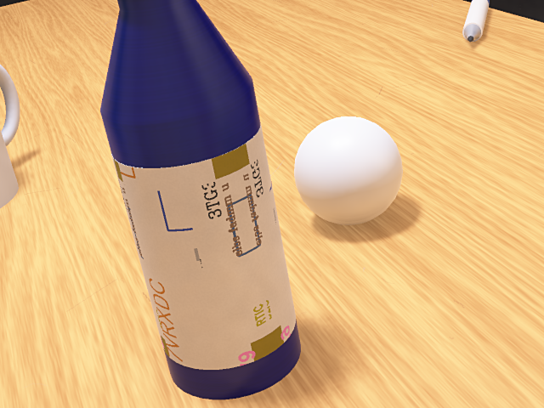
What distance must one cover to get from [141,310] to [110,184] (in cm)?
16.7

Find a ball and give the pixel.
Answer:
[348,170]

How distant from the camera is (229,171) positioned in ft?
0.992

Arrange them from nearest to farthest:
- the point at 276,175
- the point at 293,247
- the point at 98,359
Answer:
the point at 98,359 < the point at 293,247 < the point at 276,175

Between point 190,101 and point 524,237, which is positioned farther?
point 524,237

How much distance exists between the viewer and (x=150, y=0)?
0.286m

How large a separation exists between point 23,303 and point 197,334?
0.482ft

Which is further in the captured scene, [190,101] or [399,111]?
[399,111]

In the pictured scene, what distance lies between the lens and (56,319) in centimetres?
41.8

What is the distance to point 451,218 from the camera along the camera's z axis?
0.443 meters

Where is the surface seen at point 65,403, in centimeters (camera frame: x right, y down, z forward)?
(-8.6, 8.3, 35.5)

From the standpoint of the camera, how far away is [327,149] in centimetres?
42.5

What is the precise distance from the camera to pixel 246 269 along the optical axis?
0.319 meters

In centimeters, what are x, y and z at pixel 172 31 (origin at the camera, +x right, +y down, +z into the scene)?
(-3.4, -5.8, 28.8)

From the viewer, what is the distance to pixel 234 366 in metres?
0.333

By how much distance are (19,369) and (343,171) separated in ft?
0.583

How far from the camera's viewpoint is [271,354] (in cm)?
33.9

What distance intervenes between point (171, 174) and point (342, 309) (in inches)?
4.87
